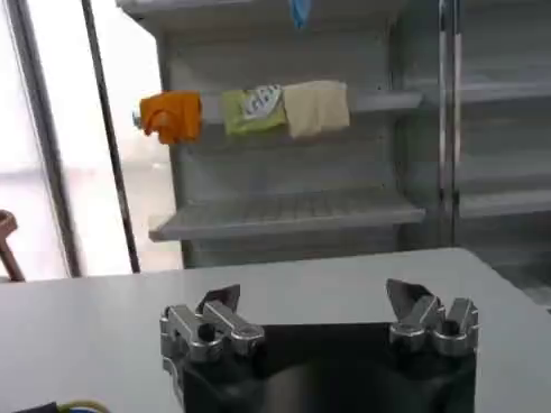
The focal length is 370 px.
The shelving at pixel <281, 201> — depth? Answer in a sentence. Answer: The shelving at pixel <281, 201> appears at a camera distance of 1.43 meters.
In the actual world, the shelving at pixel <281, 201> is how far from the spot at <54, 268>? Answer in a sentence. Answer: The real-world distance between the shelving at pixel <281, 201> and the spot at <54, 268> is approximately 1.36 meters.
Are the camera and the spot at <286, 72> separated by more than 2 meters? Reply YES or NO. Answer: NO
